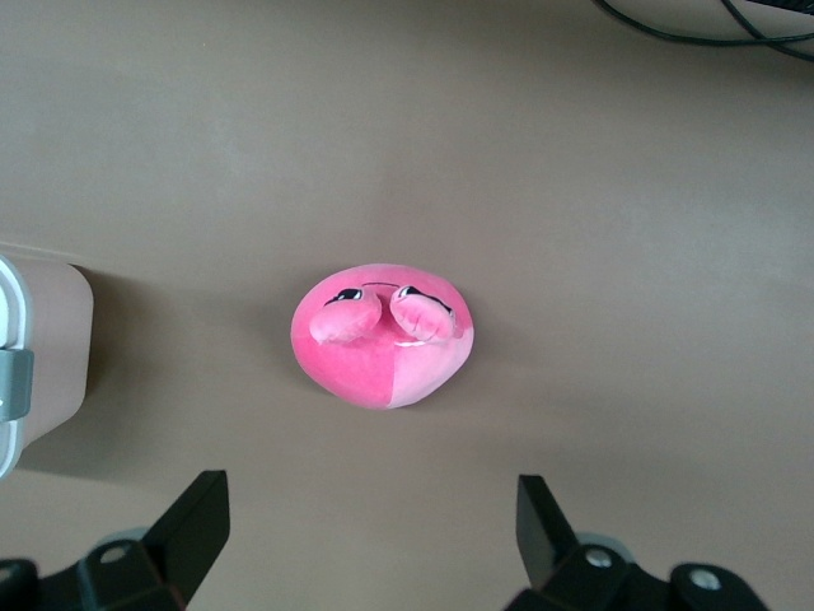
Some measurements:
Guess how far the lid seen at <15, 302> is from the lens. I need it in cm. 43.4
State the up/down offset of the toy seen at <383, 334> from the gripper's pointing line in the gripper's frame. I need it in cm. 0.8 up
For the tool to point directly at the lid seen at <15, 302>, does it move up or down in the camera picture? up
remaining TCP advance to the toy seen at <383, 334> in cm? 25.6
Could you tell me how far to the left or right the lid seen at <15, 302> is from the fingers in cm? 33.8 left
